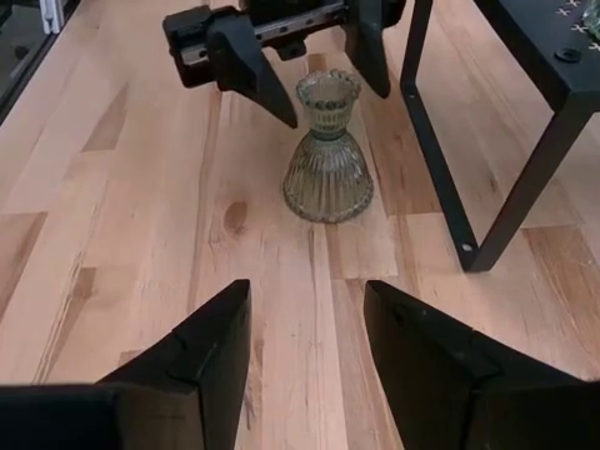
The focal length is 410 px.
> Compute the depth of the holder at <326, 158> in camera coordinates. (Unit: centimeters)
Approx. 27.6cm
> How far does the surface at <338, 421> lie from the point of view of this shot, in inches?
Approx. 8.5in
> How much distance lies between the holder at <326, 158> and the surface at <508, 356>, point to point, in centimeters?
Approx. 22.1cm
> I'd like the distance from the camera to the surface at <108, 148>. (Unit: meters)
Approx. 0.364m
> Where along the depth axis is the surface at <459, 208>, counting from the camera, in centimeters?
Approx. 30.0cm
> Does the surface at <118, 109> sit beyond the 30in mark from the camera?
No
